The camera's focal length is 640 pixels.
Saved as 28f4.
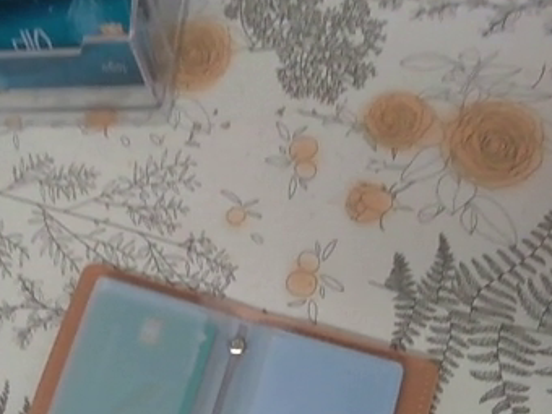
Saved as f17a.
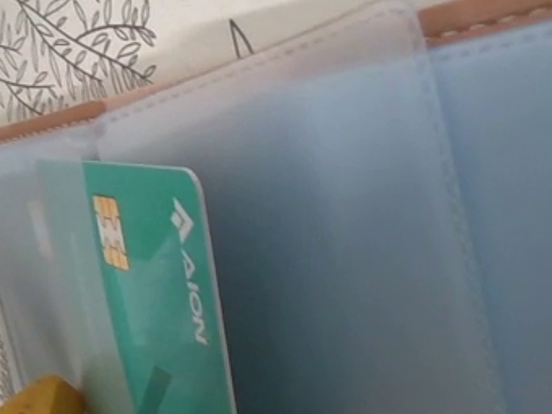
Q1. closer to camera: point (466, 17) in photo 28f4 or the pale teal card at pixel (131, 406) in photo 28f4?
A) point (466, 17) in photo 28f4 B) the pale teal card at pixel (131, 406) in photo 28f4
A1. B)

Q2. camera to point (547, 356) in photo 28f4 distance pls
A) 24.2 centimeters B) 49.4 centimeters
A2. A)

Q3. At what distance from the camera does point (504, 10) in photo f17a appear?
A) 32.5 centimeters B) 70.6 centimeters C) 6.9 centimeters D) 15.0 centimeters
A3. C)

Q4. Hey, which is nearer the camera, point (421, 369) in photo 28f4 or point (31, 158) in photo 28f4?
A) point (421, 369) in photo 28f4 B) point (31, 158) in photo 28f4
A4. A)

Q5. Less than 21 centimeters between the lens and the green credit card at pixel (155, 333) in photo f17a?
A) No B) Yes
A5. B)

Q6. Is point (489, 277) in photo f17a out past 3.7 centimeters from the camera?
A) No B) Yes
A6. B)

